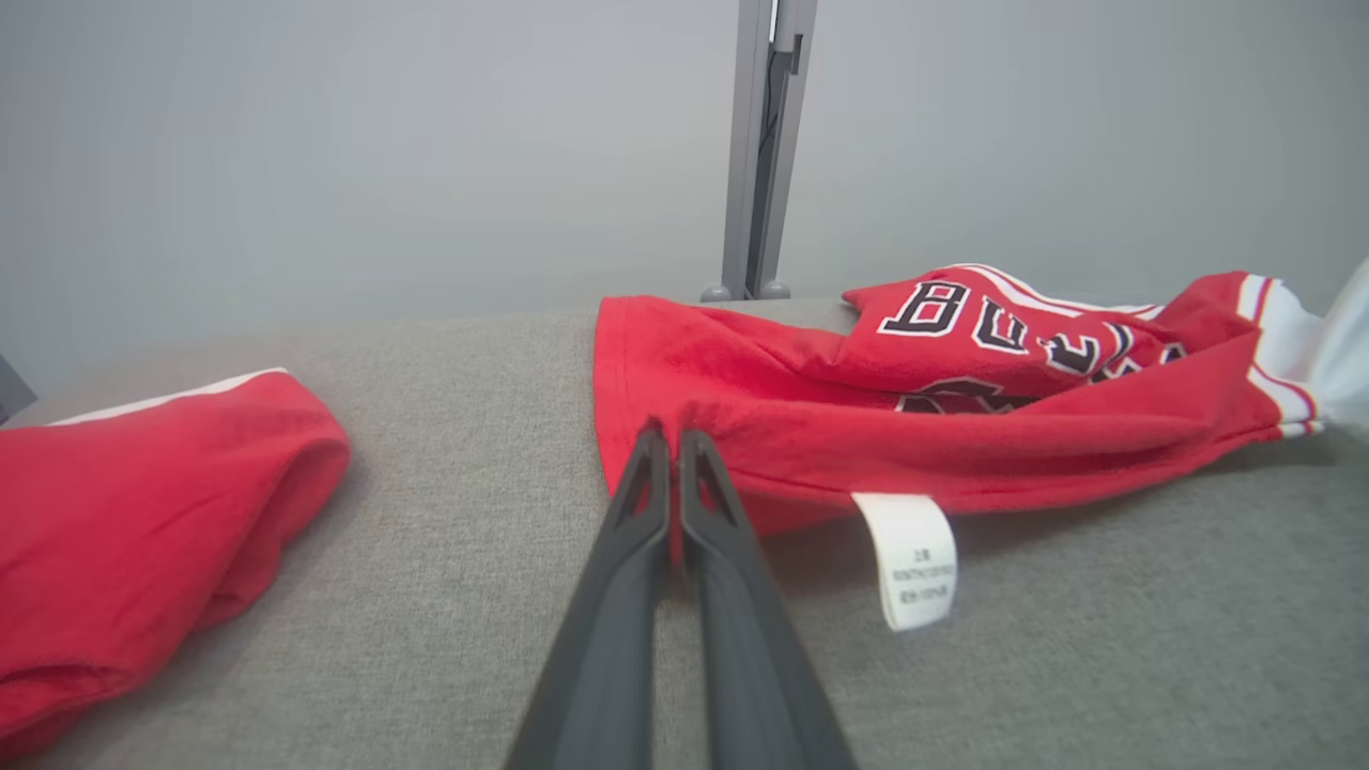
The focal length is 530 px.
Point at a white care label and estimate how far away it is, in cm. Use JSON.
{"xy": [910, 530], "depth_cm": 12.1}
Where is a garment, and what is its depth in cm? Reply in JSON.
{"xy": [164, 490], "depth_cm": 14.5}
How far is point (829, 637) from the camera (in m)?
0.160
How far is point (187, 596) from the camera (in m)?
0.139
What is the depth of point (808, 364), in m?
0.232
